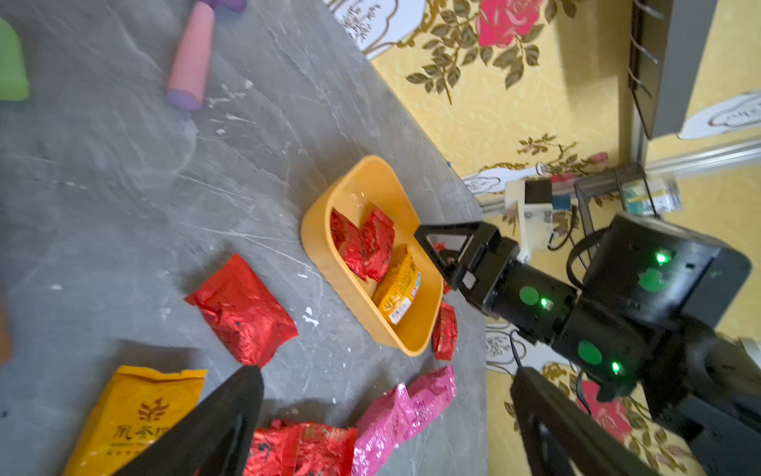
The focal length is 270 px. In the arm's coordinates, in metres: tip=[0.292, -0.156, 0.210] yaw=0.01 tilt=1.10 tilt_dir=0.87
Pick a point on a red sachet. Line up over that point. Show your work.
Red sachet: at (252, 324)
Going straight down, the gripper lands at: (185, 341)
Offset right in the image ≈ 0.038 m
Offset up in the image ≈ 0.012 m
Image right, in the arm's axes = (cos(yaw), sin(yaw)) = (cos(0.01), sin(0.01)) = (1.000, 0.010)
Image up, in the arm's axes = (-sin(yaw), cos(yaw)) = (-0.010, 1.000)
Move = offset right × image right + offset up × image up = 0.038 × (1.000, 0.010) + 0.012 × (-0.010, 1.000) = (0.038, 0.012) m
Goal = tip + move = (0.292, -0.156) + (0.038, 0.012) = (0.330, -0.144) m
Length of the move = √(0.038² + 0.012²) = 0.040 m
Already lined up (within 0.02 m)? 0.040 ≥ 0.02, so no
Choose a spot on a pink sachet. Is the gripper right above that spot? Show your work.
Pink sachet: at (400, 413)
Going straight down, the gripper lands at: (185, 341)
Offset right in the image ≈ 0.243 m
Offset up in the image ≈ -0.100 m
Image right, in the arm's axes = (cos(yaw), sin(yaw)) = (cos(0.01), sin(0.01)) = (1.000, 0.010)
Image up, in the arm's axes = (-sin(yaw), cos(yaw)) = (-0.010, 1.000)
Move = offset right × image right + offset up × image up = 0.243 × (1.000, 0.010) + (-0.100) × (-0.010, 1.000) = (0.244, -0.098) m
Goal = tip + move = (0.292, -0.156) + (0.244, -0.098) = (0.536, -0.254) m
Length of the move = √(0.244² + (-0.098)²) = 0.263 m
Lined up (within 0.02 m)? 0.263 ≥ 0.02, so no
